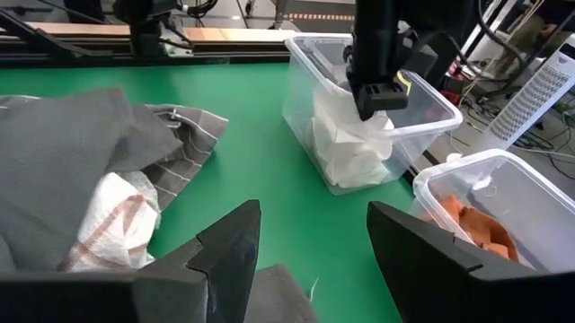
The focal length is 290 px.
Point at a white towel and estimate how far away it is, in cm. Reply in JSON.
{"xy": [117, 229], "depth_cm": 23.6}
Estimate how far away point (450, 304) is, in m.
0.064
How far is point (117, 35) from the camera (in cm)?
60.3
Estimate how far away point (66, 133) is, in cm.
25.6
